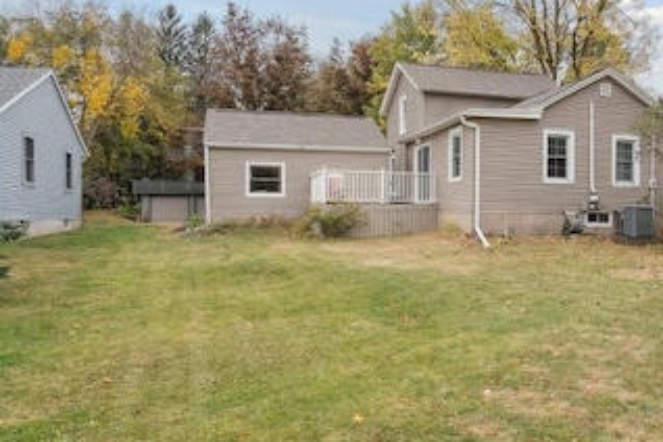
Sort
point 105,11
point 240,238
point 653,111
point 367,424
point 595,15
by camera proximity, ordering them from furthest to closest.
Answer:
point 105,11 > point 595,15 > point 240,238 > point 653,111 > point 367,424

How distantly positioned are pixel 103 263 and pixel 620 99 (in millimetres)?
12701

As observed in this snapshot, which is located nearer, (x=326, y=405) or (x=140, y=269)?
(x=326, y=405)

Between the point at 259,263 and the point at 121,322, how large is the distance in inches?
165

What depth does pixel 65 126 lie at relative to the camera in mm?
22174

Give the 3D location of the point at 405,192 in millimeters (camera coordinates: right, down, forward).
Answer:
(2207, -820, 18603)

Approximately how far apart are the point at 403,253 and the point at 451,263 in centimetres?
199

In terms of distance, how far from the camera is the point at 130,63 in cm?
3334

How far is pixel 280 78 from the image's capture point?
36.6 metres

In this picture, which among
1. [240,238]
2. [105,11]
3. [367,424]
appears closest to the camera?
[367,424]

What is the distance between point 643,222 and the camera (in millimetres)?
14782

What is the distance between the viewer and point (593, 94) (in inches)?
627

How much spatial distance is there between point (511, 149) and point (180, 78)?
24878mm

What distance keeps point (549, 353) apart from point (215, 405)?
9.03 feet

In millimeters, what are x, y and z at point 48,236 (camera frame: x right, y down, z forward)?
(-7108, 400, 18442)

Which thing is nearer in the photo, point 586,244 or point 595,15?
point 586,244

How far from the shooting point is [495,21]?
27.3 meters

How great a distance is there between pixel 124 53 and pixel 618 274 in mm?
29002

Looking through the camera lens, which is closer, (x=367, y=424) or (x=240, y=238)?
(x=367, y=424)

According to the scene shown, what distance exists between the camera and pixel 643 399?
14.0 ft

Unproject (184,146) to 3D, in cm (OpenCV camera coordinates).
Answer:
(-734, -388, 3578)

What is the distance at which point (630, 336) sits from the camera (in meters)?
5.85

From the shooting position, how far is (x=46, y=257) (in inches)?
527
